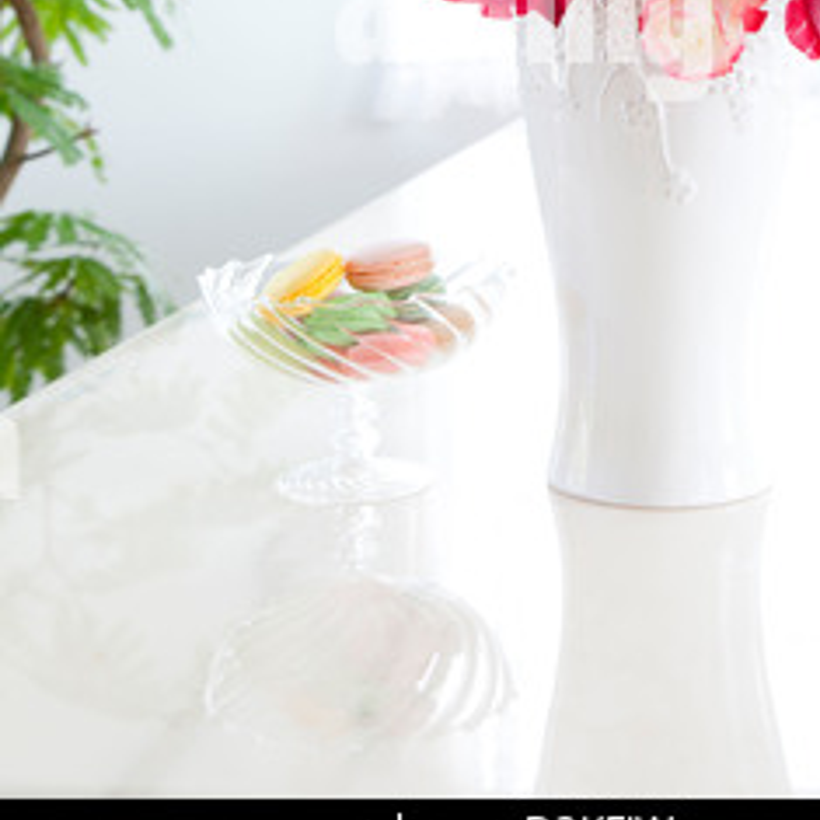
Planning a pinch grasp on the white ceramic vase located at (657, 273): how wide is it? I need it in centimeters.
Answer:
Close to 10.1 cm.
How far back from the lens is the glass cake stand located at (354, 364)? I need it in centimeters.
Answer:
The depth is 146.9 cm.
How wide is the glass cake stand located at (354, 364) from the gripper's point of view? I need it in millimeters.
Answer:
Close to 113 mm.
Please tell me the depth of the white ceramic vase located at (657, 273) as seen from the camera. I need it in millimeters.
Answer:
1459 mm.
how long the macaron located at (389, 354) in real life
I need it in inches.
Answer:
Roughly 1.9 in at its longest.
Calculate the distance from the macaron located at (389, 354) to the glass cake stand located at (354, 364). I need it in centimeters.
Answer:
About 1.7 cm, straight-line.
